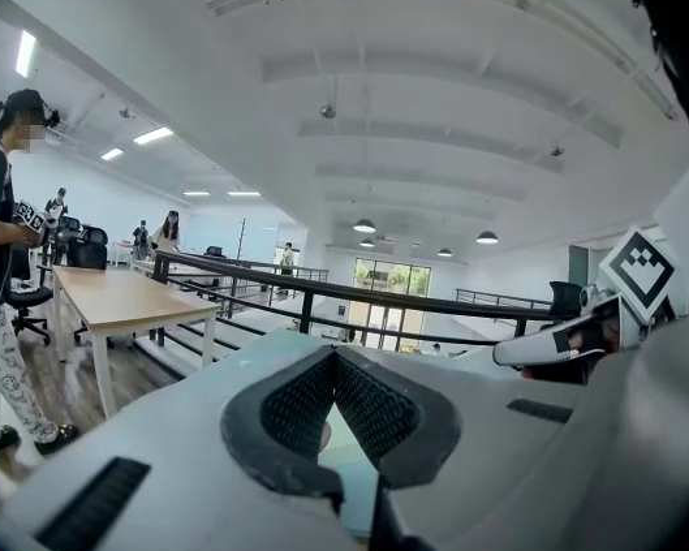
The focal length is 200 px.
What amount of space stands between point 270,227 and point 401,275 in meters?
4.50

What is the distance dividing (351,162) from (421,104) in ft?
7.05

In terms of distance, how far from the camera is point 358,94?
7.318 ft

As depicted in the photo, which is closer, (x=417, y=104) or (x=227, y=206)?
(x=417, y=104)

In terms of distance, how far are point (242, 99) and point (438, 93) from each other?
2.75 meters

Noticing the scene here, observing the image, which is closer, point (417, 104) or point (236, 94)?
point (236, 94)

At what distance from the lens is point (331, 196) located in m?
5.98

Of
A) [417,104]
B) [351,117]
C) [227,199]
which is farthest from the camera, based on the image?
[227,199]

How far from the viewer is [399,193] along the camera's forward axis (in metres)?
5.12

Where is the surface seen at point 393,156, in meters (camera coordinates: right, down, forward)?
(1.116, -2.562, 3.761)

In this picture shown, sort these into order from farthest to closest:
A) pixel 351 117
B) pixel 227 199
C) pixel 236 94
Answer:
1. pixel 227 199
2. pixel 351 117
3. pixel 236 94

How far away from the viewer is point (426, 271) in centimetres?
651.1

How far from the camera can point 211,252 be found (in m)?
3.22

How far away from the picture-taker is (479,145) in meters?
2.80

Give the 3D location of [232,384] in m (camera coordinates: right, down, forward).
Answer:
(-0.295, 0.304, 0.456)

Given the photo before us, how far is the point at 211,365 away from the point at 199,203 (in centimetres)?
659.6

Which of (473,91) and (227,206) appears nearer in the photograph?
(473,91)

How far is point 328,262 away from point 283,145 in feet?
14.68

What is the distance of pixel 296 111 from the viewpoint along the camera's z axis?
2.66 metres

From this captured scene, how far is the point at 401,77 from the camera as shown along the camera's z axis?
6.074 ft

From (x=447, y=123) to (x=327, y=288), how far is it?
357.9 centimetres

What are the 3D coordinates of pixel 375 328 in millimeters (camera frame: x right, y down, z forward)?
(194, 333, 1207)

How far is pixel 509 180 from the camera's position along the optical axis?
3.53 metres
